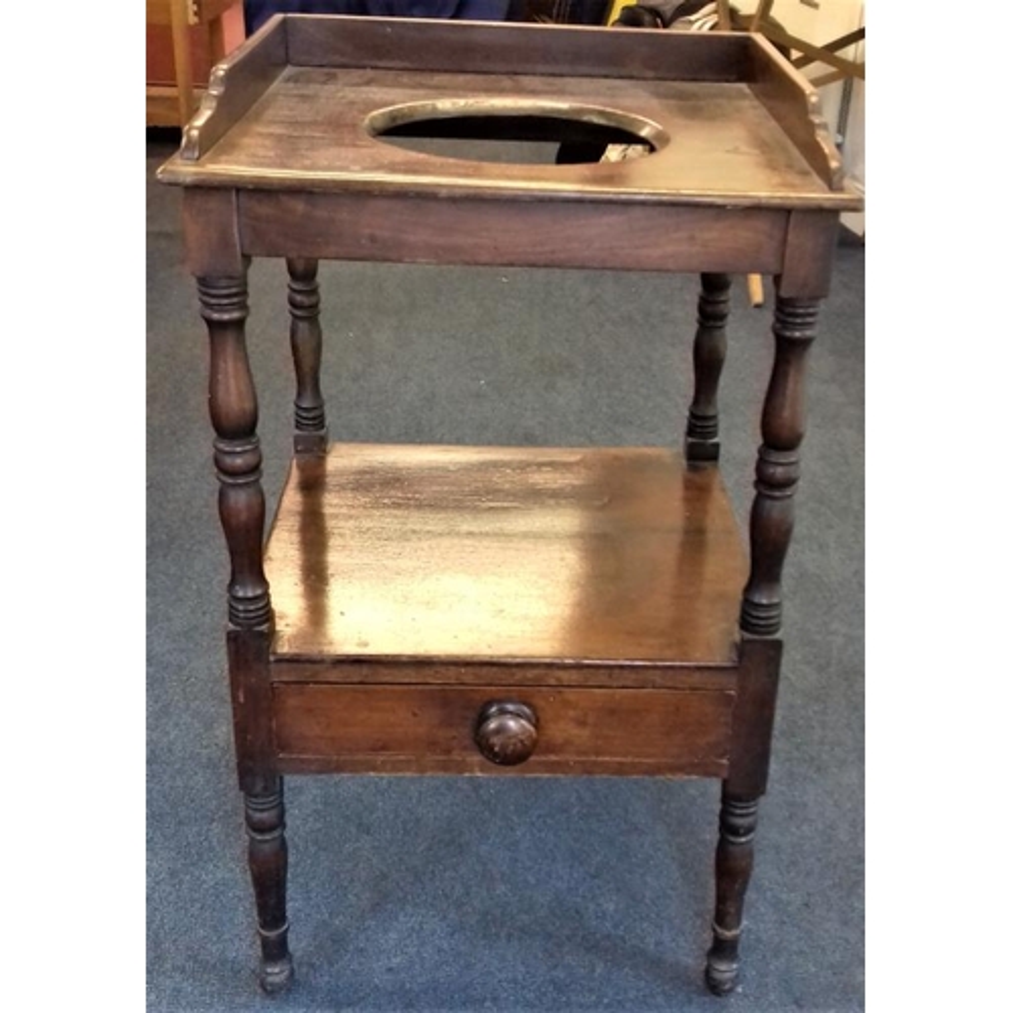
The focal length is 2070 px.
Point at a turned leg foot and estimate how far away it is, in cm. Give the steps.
Pixel: (730, 890)
Edges: (720, 993), (740, 799)
Apparent size = √((740 − 720)² + (993 − 799)²) = 195 px
True size ≈ 17.1 cm
Depth = focal length × true size / apparent size = 2070 × 17.1 / 195 = 181.5 cm
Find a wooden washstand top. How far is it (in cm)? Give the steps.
Pixel: (513, 88)
Edges: (203, 106), (823, 124)
Apparent size = √((823 − 203)² + (124 − 106)²) = 620 px
True size ≈ 52.7 cm
Depth = focal length × true size / apparent size = 2070 × 52.7 / 620 = 175.9 cm
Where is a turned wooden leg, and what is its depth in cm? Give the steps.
Pixel: (246, 606)
Edges: (221, 278), (276, 989)
Apparent size = √((276 − 221)² + (989 − 278)²) = 713 px
True size ≈ 57.6 cm
Depth = focal length × true size / apparent size = 2070 × 57.6 / 713 = 167.2 cm
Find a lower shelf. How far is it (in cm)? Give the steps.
Pixel: (505, 566)
Edges: (266, 566), (744, 570)
Apparent size = √((744 − 266)² + (570 − 566)²) = 478 px
True size ≈ 42.3 cm
Depth = focal length × true size / apparent size = 2070 × 42.3 / 478 = 183.2 cm
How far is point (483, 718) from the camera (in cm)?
170.8
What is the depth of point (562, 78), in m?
1.89
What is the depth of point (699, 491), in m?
2.00
